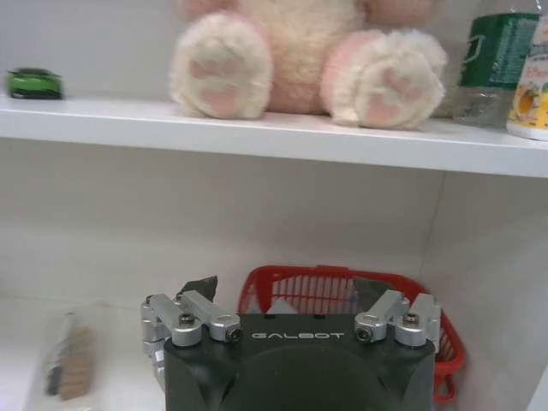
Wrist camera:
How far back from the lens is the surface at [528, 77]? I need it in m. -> It's roughly 0.237 metres from the lens.
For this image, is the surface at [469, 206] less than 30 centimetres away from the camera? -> no
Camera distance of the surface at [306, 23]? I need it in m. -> 0.260 metres or so.
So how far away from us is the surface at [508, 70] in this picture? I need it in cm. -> The surface at [508, 70] sits about 26.5 centimetres away.
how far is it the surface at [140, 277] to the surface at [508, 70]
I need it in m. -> Roughly 0.528 metres in a straight line.
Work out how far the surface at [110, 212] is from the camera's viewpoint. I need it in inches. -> Maybe 19.6 inches.
